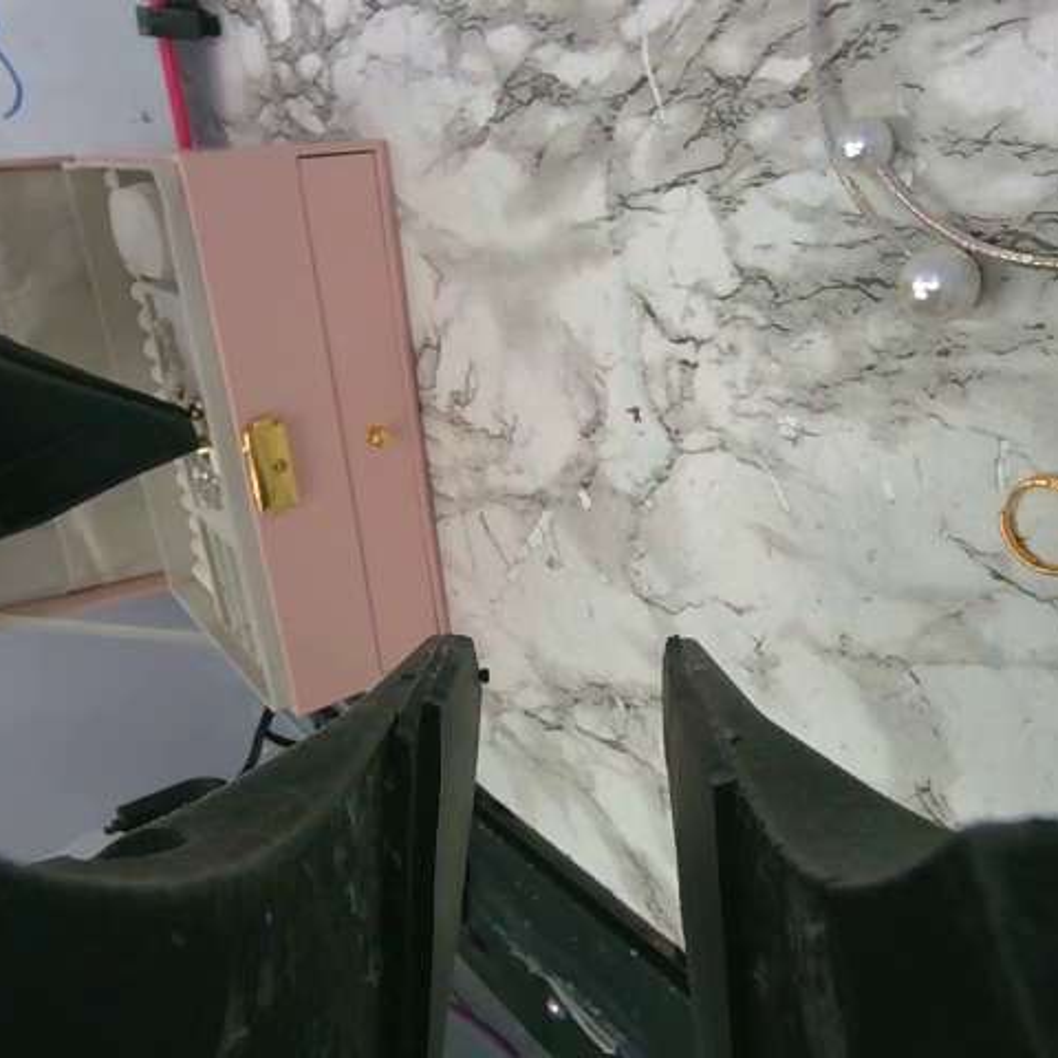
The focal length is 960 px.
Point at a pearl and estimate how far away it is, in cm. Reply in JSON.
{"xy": [942, 285], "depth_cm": 18.5}
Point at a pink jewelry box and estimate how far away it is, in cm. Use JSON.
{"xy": [281, 530], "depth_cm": 38.3}
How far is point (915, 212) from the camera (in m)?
0.191
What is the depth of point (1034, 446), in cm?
19.1
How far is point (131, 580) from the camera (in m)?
0.540
